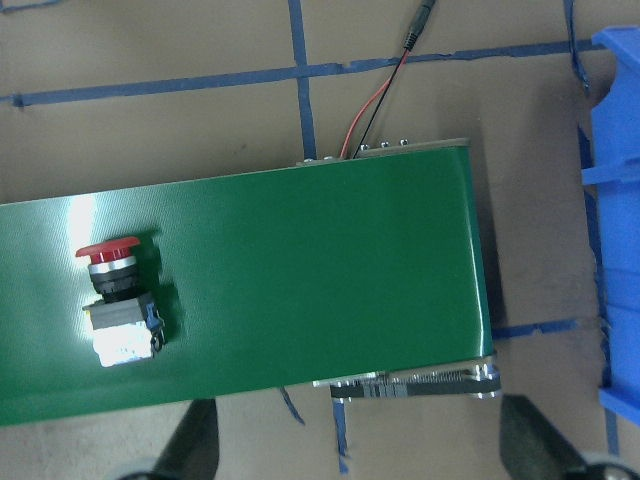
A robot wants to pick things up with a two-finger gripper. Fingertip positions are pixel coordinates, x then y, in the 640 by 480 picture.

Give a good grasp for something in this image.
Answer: [[76, 311], [165, 288]]

